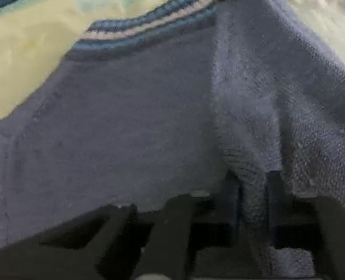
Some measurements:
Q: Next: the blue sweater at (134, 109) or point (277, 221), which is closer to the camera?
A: Point (277, 221)
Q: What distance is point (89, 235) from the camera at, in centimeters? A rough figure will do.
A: 9 centimeters
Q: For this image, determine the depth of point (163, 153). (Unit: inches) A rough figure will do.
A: 9 inches
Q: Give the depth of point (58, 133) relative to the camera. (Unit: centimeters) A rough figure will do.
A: 25 centimeters
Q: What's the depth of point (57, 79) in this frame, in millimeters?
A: 277 millimeters
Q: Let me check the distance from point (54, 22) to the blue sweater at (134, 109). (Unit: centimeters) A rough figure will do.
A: 18 centimeters
